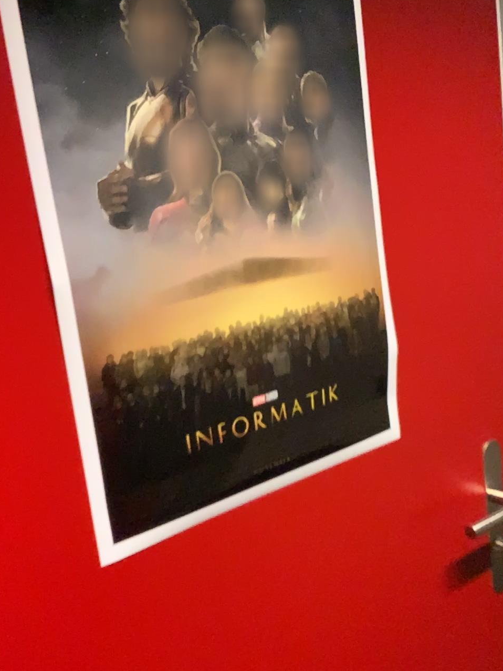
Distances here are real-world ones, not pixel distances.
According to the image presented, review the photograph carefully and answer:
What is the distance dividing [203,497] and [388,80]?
0.54 m

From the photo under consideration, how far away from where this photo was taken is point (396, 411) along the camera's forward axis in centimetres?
105

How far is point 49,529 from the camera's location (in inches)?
30.5

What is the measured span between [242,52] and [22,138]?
0.25m

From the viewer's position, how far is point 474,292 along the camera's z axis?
1150mm

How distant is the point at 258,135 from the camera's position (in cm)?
87

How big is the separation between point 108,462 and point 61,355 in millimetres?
110

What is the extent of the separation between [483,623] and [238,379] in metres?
0.62

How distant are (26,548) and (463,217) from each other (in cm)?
70

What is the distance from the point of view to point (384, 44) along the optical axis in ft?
3.30

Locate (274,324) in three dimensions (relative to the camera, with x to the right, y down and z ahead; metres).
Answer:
(0.02, -0.01, 0.91)

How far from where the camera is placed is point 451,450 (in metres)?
1.13

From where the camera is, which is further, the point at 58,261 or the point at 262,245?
the point at 262,245

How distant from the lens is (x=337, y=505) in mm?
1007

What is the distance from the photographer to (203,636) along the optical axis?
896 mm

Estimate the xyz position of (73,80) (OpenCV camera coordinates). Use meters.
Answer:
(-0.15, -0.22, 0.75)

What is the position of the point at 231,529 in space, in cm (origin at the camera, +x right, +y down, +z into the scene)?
(-2, 21, 91)

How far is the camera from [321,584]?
1.00m

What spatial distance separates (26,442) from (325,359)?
1.17ft
